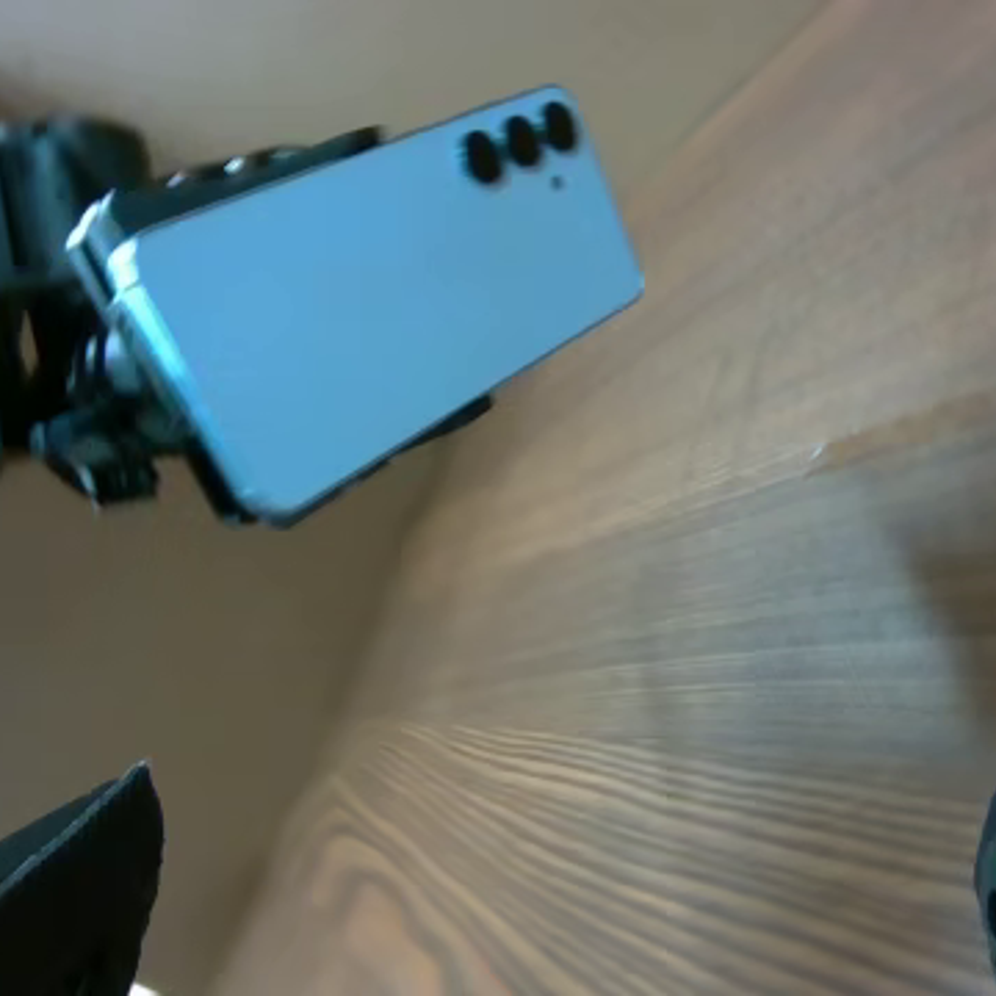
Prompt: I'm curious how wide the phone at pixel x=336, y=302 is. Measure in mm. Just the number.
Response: 69

